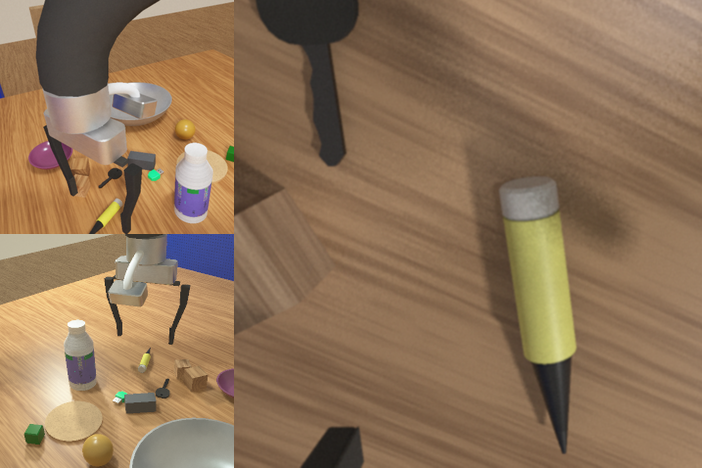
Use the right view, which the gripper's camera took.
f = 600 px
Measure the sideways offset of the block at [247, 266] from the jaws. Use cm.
8.1cm to the left
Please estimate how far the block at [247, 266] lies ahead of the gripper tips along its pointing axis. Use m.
0.018m
